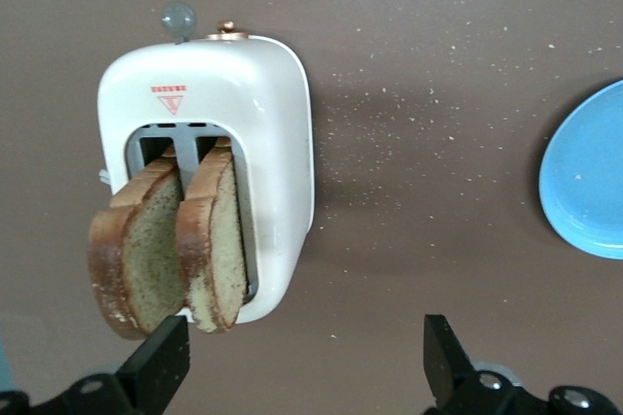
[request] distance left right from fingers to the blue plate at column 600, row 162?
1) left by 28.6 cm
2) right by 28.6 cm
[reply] 2
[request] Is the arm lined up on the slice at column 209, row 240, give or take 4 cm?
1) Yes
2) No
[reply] 2
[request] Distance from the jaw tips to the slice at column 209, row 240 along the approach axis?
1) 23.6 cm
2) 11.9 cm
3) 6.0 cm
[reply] 3
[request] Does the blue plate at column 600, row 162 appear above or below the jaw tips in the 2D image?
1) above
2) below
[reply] 1
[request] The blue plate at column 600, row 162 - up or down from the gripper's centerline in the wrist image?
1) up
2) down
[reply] 1
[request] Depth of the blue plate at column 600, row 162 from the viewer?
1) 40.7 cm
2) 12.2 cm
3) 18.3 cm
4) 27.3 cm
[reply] 1
